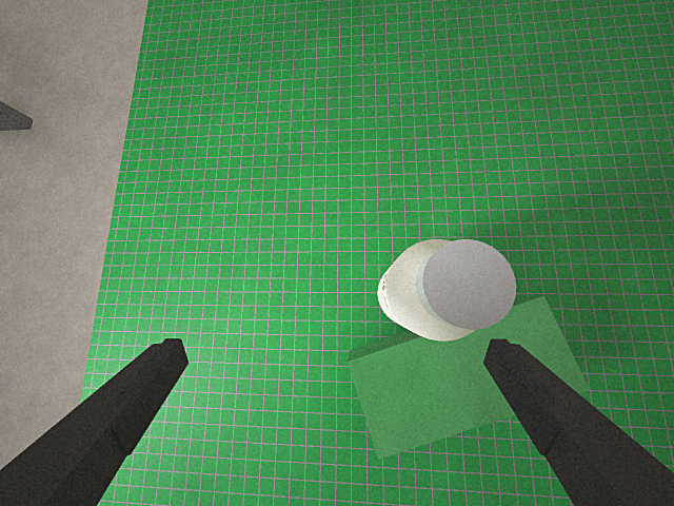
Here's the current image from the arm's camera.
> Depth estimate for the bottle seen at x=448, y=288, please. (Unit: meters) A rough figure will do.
0.09 m
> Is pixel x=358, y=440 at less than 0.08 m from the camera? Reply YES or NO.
NO
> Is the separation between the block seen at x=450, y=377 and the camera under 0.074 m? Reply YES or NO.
NO
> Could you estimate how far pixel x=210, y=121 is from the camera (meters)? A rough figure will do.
0.24 m
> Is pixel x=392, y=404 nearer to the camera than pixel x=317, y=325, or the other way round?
Pixel x=392, y=404
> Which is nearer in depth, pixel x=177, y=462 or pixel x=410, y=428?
Pixel x=410, y=428
